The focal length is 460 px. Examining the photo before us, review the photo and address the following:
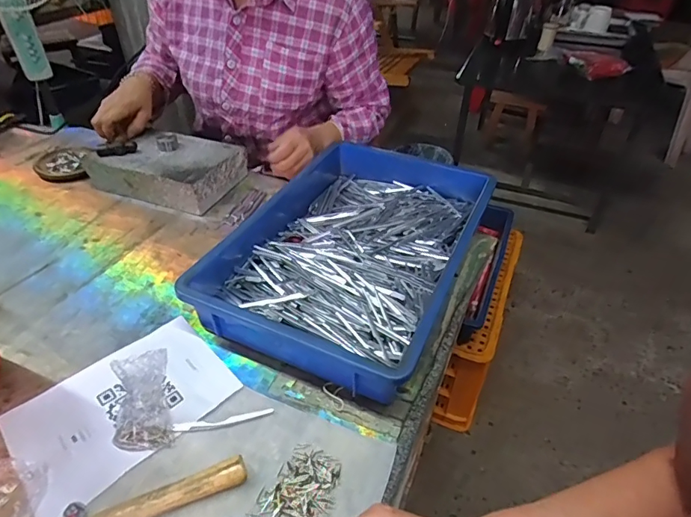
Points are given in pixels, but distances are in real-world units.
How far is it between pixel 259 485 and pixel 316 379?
4.91 inches

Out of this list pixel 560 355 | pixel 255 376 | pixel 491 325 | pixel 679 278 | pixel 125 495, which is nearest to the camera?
pixel 125 495

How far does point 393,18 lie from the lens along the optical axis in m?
2.03

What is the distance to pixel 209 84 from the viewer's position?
0.85 metres

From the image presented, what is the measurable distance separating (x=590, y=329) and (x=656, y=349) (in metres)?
0.15

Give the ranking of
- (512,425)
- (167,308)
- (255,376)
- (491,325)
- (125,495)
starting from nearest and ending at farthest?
(125,495) → (255,376) → (167,308) → (491,325) → (512,425)

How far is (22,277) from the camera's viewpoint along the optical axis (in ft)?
2.08

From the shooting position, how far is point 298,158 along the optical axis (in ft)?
2.44

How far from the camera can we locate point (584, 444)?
101.0cm

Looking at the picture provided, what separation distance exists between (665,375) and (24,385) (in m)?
1.27

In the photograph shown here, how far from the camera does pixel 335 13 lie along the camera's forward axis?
770 millimetres

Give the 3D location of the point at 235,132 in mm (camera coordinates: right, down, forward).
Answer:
(-218, -249, 908)

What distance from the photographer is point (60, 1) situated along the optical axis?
53.47 inches

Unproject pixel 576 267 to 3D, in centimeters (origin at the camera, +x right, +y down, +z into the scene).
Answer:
(68.8, 2.8, 137.2)

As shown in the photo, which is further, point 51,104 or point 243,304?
point 51,104

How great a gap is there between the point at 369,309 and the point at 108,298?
347 millimetres

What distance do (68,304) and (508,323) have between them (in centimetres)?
103.0

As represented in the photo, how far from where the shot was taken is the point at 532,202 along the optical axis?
5.281 ft

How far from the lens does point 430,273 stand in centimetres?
61.6

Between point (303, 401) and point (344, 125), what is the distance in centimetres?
54.6

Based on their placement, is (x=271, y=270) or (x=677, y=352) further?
(x=677, y=352)

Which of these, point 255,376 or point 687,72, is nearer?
point 255,376

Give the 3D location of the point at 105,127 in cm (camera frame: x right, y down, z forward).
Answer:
(-41.3, -22.5, 79.0)
